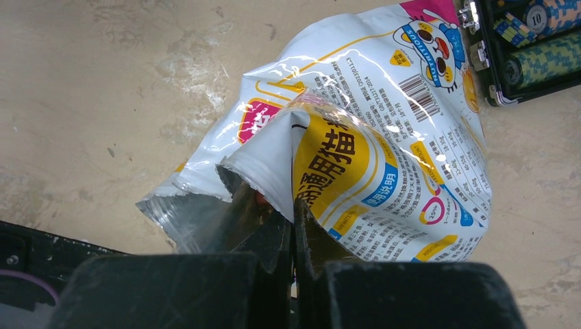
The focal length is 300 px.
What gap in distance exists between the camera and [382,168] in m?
0.161

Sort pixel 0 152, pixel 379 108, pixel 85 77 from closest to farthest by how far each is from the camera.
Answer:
pixel 379 108, pixel 85 77, pixel 0 152

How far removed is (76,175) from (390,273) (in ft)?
1.645

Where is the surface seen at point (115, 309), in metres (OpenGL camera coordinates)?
(-0.019, -0.014, -0.030)

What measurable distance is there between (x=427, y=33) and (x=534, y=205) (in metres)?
0.278

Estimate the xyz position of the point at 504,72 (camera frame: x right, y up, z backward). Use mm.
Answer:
(224, 103, -316)

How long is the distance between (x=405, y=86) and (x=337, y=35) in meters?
0.058

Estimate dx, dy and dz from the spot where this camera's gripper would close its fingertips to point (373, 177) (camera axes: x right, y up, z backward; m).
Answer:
(0.043, 0.022, -0.012)

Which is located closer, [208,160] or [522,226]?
[208,160]

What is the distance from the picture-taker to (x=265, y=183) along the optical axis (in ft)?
0.361

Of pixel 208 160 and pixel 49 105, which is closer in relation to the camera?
pixel 208 160

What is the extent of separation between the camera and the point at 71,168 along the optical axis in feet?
1.368

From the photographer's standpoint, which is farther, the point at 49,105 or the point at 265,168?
the point at 49,105

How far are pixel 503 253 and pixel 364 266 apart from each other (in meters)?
0.432

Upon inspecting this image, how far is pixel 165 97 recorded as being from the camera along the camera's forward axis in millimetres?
387

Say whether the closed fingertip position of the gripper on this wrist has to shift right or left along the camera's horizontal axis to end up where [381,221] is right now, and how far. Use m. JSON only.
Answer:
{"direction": "right", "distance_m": 0.055}

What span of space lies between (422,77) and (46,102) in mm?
478

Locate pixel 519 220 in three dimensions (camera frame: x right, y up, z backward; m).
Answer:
(0.275, -0.064, -0.362)

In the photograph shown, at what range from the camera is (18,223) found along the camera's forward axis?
17.28 inches

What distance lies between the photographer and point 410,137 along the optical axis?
195mm

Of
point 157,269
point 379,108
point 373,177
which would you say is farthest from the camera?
point 379,108

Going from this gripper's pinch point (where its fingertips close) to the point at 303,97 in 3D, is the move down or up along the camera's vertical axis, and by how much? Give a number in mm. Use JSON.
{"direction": "up", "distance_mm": 69}

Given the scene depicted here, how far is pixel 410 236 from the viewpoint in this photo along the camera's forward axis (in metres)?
0.190

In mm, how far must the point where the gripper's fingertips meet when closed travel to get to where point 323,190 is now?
26

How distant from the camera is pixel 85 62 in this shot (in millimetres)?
392

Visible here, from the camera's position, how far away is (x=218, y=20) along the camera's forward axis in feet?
1.201

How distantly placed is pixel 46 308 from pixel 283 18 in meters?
0.542
